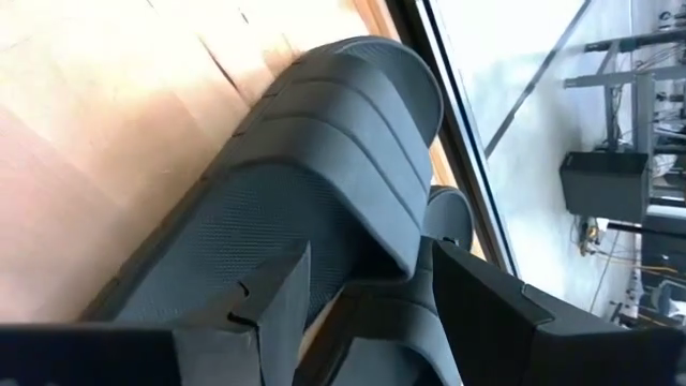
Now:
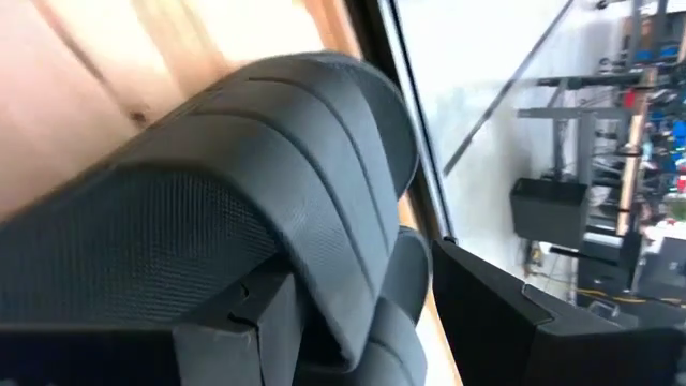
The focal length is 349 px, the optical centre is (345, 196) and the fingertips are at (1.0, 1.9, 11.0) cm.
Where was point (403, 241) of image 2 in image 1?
[448, 198]
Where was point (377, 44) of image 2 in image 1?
[414, 32]
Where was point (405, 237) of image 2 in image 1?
[450, 195]
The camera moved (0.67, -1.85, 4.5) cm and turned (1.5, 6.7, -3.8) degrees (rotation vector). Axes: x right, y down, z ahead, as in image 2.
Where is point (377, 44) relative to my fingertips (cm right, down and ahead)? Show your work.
In image 1: (414, 32)
Lens distortion: small
Corrected for the turn = (414, 32) rotated by (-1.5, -6.7, 3.8) degrees = (382, 49)
Shift in x = 382 - 377 = 5 px, too small to triangulate
Depth by eye ≈ 17.4 cm
Right of the camera = (x - centre x) * depth / focal length = (377 - 345) * 17.4 / 349 = 1.6 cm
Down from the camera = (y - centre y) * depth / focal length = (44 - 196) * 17.4 / 349 = -7.6 cm
From the fingertips = (right, down, depth) - fingertips = (1.6, -7.6, 17.4) - (1.0, 1.9, 11.0) = (0.6, -9.5, 6.4) cm
Between the fingers? no
